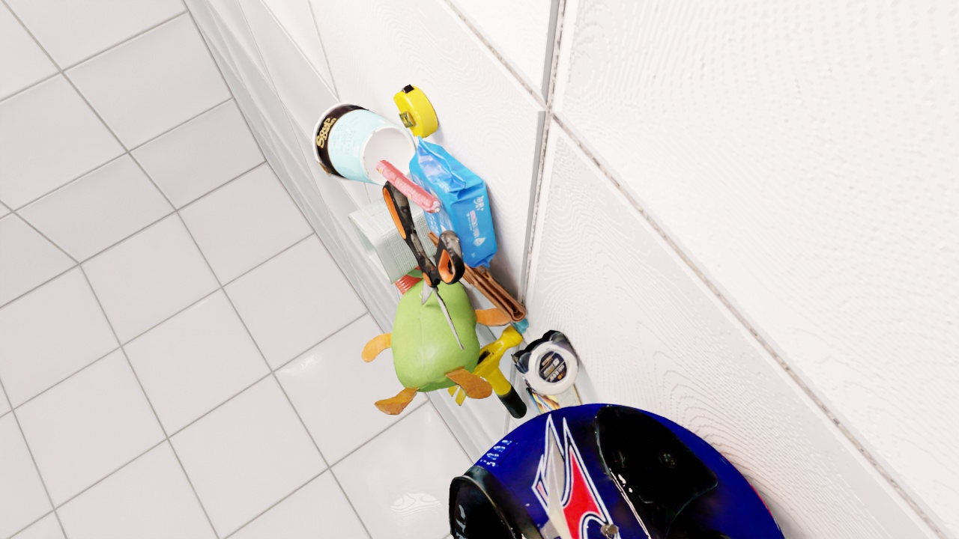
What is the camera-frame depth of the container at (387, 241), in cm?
96.8
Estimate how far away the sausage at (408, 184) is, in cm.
75.9
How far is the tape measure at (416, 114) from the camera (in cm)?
75.6
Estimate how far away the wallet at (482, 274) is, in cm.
87.1
